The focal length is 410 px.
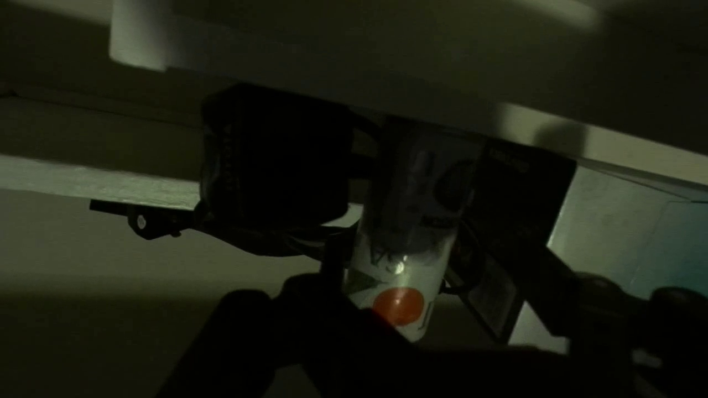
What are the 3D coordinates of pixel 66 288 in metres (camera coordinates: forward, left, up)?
(0.513, 0.367, -0.110)

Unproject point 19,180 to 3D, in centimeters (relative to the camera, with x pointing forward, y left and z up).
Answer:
(21.9, 18.1, 1.1)

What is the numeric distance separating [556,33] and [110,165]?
58.3 centimetres

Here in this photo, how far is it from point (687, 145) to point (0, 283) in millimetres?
1061

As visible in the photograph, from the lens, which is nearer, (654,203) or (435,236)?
(435,236)

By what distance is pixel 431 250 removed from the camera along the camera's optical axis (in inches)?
6.15

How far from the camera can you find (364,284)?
164 mm

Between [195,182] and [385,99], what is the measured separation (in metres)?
0.162

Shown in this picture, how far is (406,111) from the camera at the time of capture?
0.432 ft

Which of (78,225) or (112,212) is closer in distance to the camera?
(112,212)

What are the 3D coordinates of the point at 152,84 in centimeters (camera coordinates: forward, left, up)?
(43.7, 22.0, 12.6)

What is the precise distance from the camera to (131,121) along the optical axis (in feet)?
1.314

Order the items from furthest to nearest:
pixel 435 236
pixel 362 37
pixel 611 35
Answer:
pixel 611 35, pixel 362 37, pixel 435 236

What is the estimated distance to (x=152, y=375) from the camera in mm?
586

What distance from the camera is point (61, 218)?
482mm

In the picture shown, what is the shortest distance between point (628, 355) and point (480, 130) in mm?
82

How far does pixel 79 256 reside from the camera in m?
0.505

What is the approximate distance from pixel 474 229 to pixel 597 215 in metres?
0.075

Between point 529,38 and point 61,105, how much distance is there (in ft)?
1.875

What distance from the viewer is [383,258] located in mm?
157

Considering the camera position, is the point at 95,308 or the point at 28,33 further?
the point at 95,308

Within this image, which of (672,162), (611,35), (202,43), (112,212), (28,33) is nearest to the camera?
(202,43)

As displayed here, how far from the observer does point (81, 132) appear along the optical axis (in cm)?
30.6
